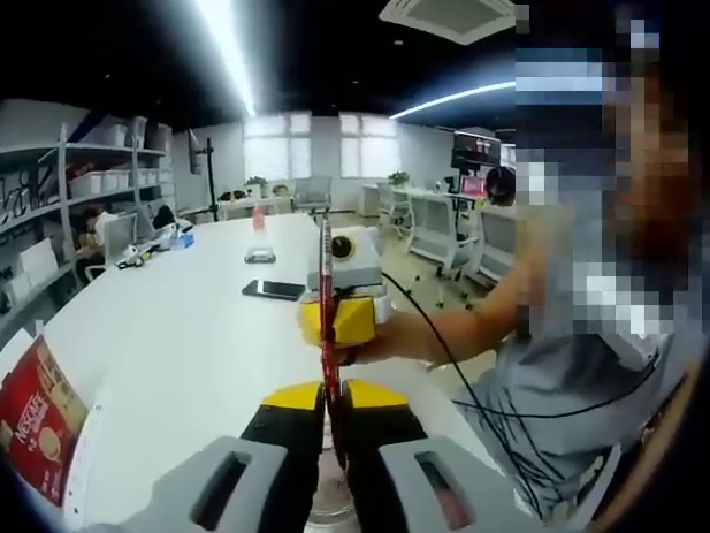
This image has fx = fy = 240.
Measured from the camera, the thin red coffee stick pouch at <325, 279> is 5.2 inches away.
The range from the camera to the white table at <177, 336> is 16.1 inches.
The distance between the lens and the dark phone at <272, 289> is 24.6 inches.
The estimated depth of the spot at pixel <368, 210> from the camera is 186.3 inches.
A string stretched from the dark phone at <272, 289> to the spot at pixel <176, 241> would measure 32.0 inches.
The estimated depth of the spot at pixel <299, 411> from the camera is 3.1 inches.
